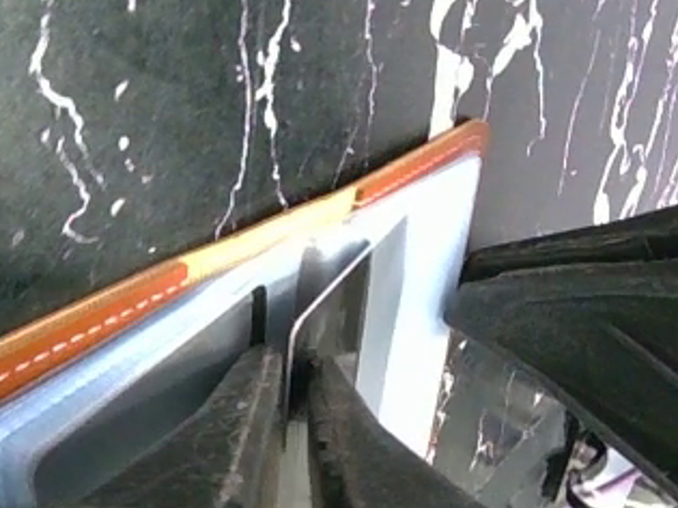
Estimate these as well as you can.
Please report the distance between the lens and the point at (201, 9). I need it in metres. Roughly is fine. 0.12 m.
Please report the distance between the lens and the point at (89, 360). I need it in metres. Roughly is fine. 0.12 m.
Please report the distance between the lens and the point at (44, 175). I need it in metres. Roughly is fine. 0.10 m.
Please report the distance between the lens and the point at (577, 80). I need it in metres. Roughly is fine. 0.26 m.
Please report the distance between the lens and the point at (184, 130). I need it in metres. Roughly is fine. 0.12 m.
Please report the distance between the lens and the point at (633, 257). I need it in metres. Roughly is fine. 0.20 m.
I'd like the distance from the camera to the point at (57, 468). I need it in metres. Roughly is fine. 0.12 m.
